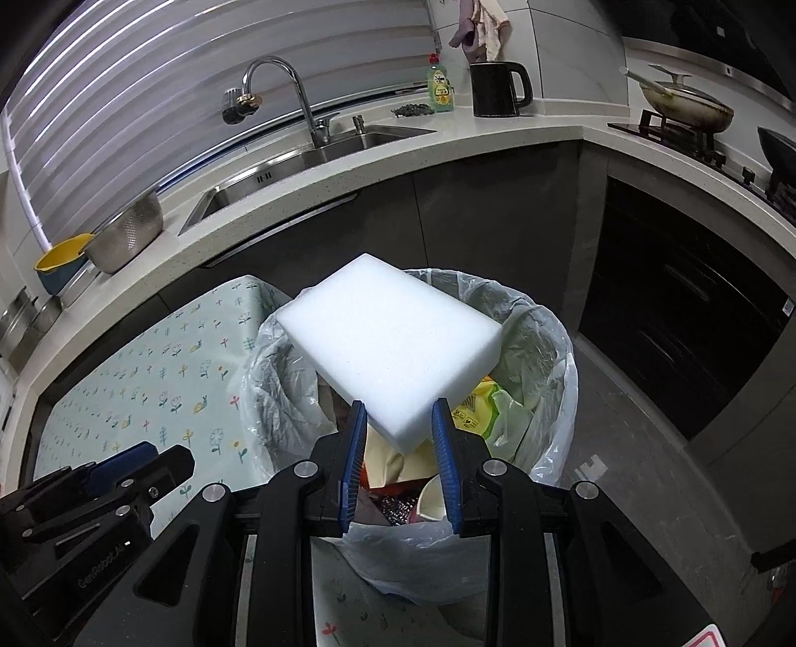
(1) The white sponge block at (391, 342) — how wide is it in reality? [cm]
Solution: 6.8 centimetres
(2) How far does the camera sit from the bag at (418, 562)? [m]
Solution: 0.134 metres
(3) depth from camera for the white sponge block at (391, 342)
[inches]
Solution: 5.3 inches
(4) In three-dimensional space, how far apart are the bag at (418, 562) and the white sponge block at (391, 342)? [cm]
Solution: 12.1 centimetres
